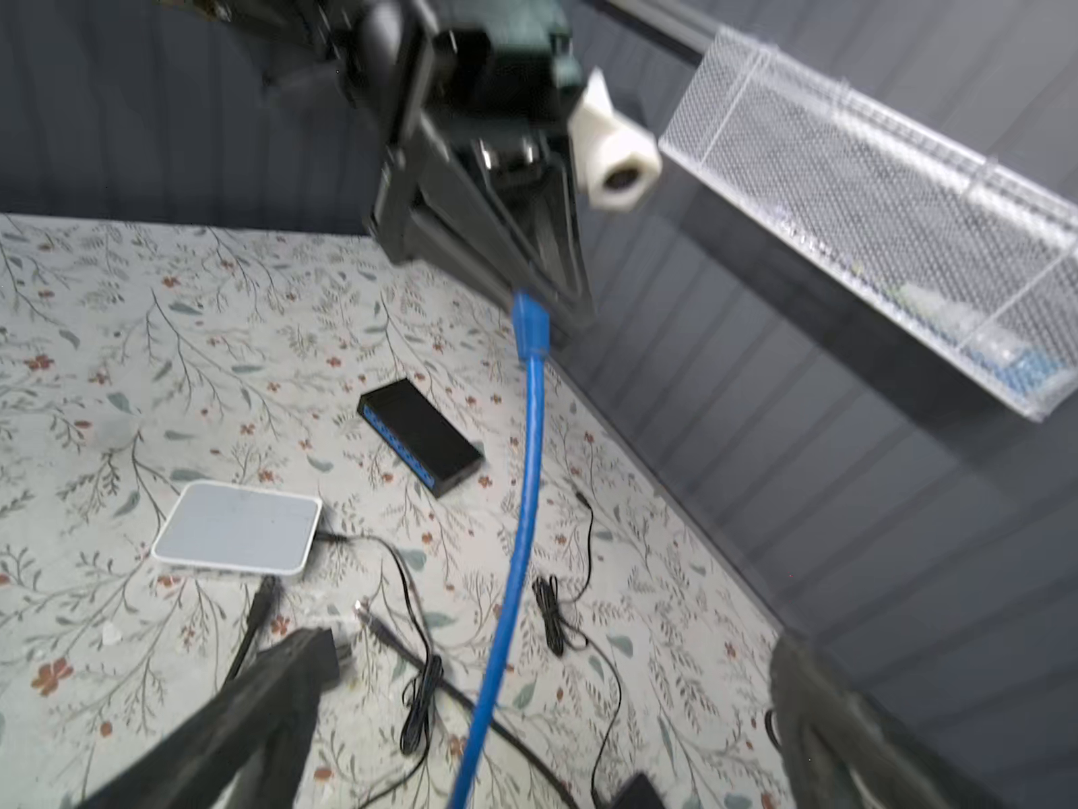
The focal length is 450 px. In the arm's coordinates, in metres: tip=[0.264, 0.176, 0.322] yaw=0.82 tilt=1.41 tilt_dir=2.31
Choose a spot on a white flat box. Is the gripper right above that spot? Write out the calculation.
White flat box: at (236, 526)
Spot straight below the gripper: below the picture
Error right in the picture ≈ -0.141 m
Error up in the picture ≈ 0.192 m
Picture right, in the arm's axes = (cos(yaw), sin(yaw)) = (cos(0.82), sin(0.82)) = (0.682, 0.731)
Picture up, in the arm's axes = (-sin(yaw), cos(yaw)) = (-0.731, 0.682)
Move = error right · picture right + error up · picture up = -0.141 · (0.682, 0.731) + 0.192 · (-0.731, 0.682) = (-0.237, 0.028) m
Goal = tip + move = (0.264, 0.176) + (-0.237, 0.028) = (0.027, 0.204) m
Distance to move = √((-0.237)² + 0.028²) = 0.239 m
Lined up (within 0.02 m)? 0.239 ≥ 0.02, so no
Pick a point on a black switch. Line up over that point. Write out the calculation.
Black switch: at (418, 439)
Spot straight below the gripper: below the picture
Error right in the picture ≈ -0.025 m
Error up in the picture ≈ 0.330 m
Picture right, in the arm's axes = (cos(yaw), sin(yaw)) = (cos(0.82), sin(0.82)) = (0.682, 0.731)
Picture up, in the arm's axes = (-sin(yaw), cos(yaw)) = (-0.731, 0.682)
Move = error right · picture right + error up · picture up = -0.025 · (0.682, 0.731) + 0.330 · (-0.731, 0.682) = (-0.258, 0.207) m
Goal = tip + move = (0.264, 0.176) + (-0.258, 0.207) = (0.006, 0.383) m
Distance to move = √((-0.258)² + 0.207²) = 0.331 m
Lined up already (within 0.02 m)? 0.331 ≥ 0.02, so no
